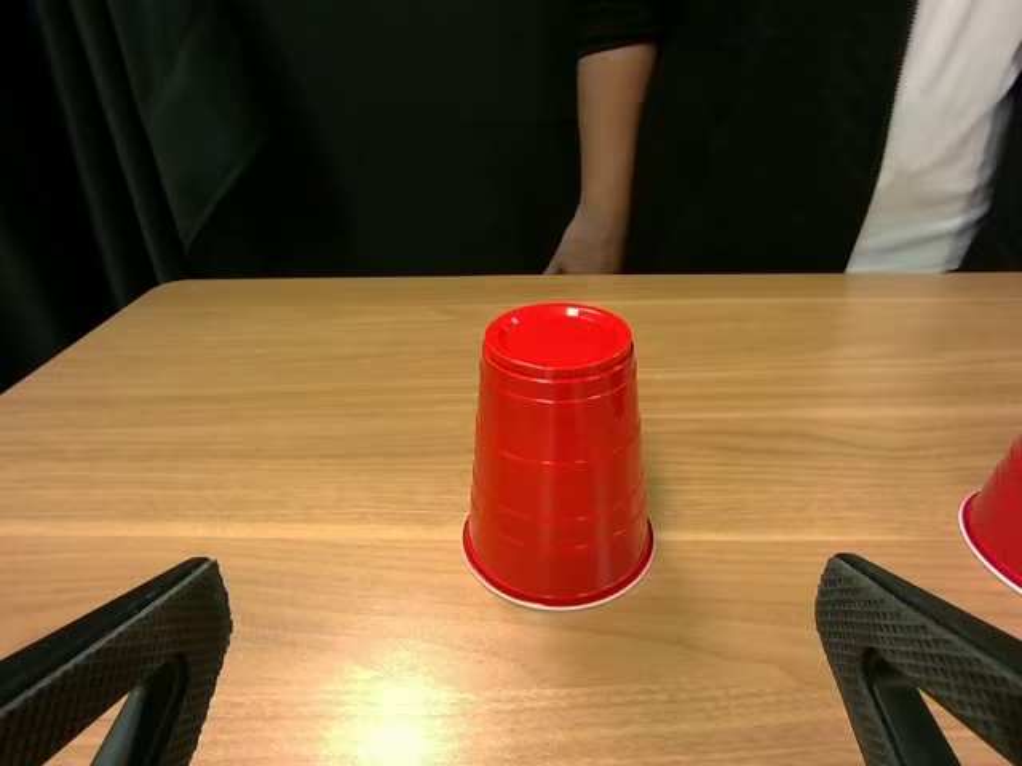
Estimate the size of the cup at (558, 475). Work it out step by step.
Real size ≈ 13.6 cm
Opposite edges: (558, 304), (558, 608)
Apparent size = 608 - 304 = 304 px
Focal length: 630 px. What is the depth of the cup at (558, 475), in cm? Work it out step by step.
Distance = focal length × real size / apparent size = 630 × 13.6 / 304 = 28.2 cm
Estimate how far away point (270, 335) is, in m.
0.523
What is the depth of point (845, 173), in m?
0.600
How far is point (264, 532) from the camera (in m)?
0.325
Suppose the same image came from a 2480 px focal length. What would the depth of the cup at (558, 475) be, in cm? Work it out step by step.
Distance = focal length × real size / apparent size = 2480 × 13.6 / 304 = 110.9 cm
